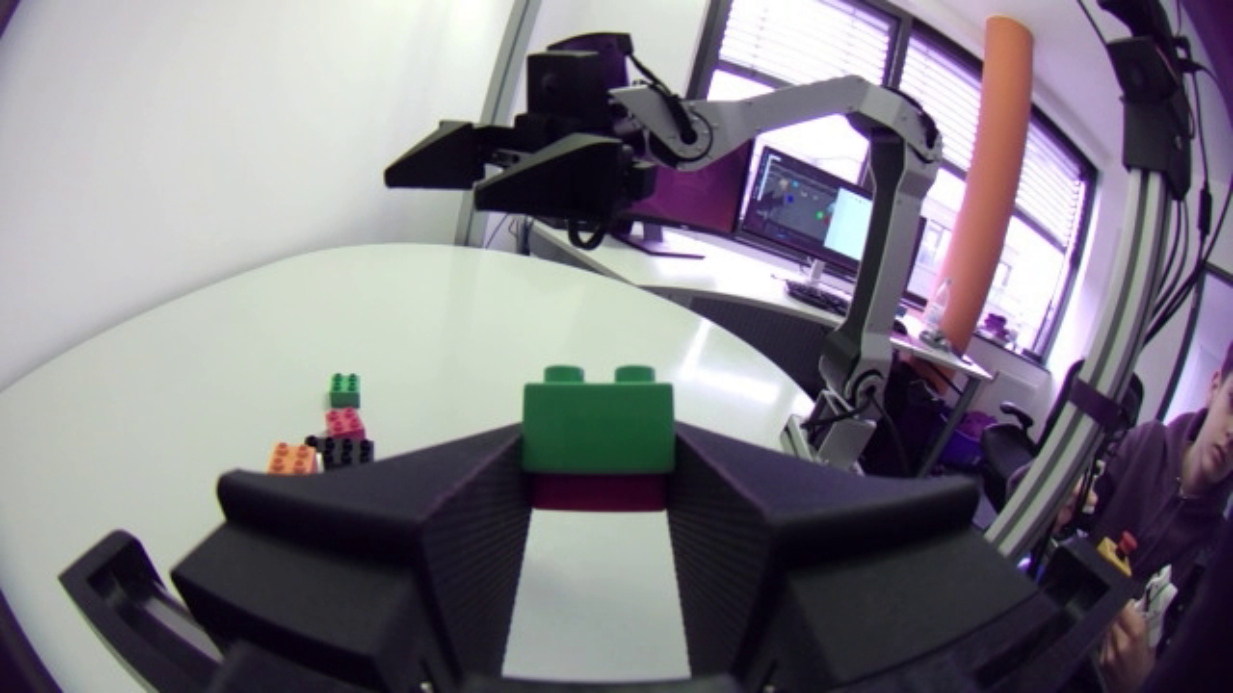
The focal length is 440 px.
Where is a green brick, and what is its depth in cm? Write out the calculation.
Position in the image: (598, 424)
Endpoints: (523, 419), (673, 419)
Apparent size = 673 - 523 = 150 px
Real size ≈ 3.3 cm
Distance = focal length × real size / apparent size = 440 × 3.3 / 150 = 9.7 cm
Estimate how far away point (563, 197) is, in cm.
22.8
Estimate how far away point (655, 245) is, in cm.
152.4
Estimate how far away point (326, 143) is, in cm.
69.2
